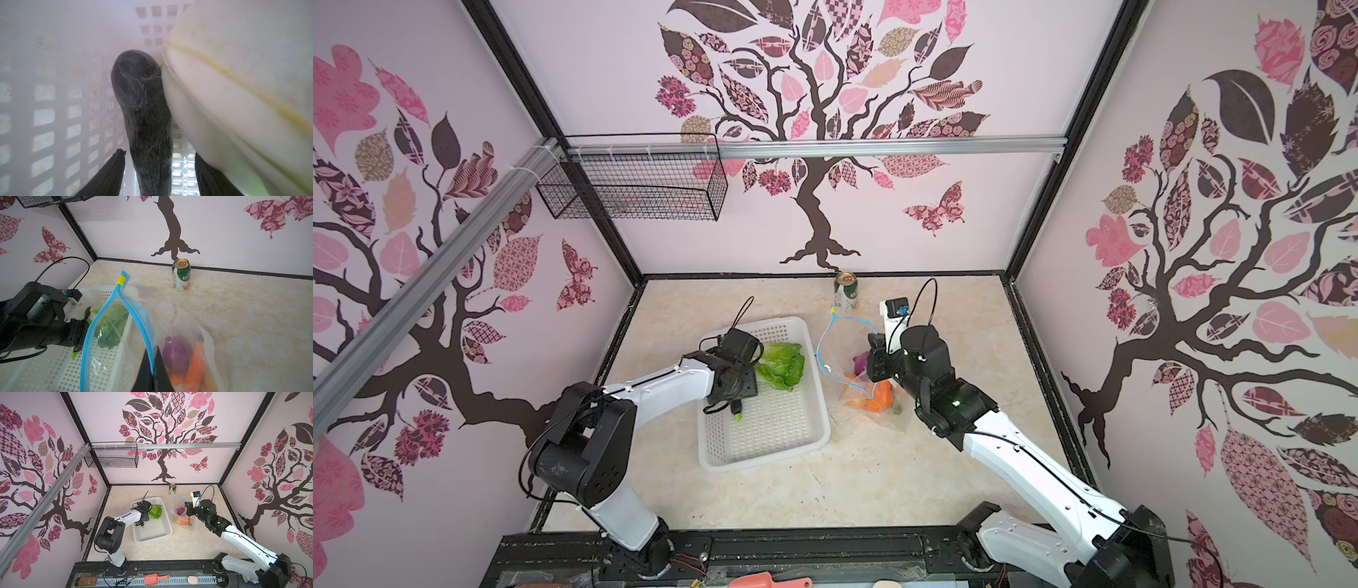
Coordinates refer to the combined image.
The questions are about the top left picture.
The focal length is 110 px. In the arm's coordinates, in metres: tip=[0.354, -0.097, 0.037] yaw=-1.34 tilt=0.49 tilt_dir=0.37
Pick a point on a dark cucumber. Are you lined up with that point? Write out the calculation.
Dark cucumber: pixel (144, 101)
Spot straight below the gripper: (157, 156)
Offset right in the picture: about -0.008 m
Offset up in the picture: about 0.044 m
Picture right, in the arm's axes = (cos(yaw), sin(yaw)) = (cos(-1.34), sin(-1.34)) = (0.229, -0.973)
Picture up, in the arm's axes = (-sin(yaw), cos(yaw)) = (0.973, 0.229)
Move = offset right * picture right + offset up * picture up = -0.008 * (0.229, -0.973) + 0.044 * (0.973, 0.229) = (0.041, 0.018) m
Goal = tip + move = (0.354, -0.097) + (0.041, 0.018) = (0.395, -0.079) m
Length of the move = sqrt(0.041^2 + 0.018^2) = 0.045 m
Lined up (within 0.02 m)? 0.045 >= 0.02, so no
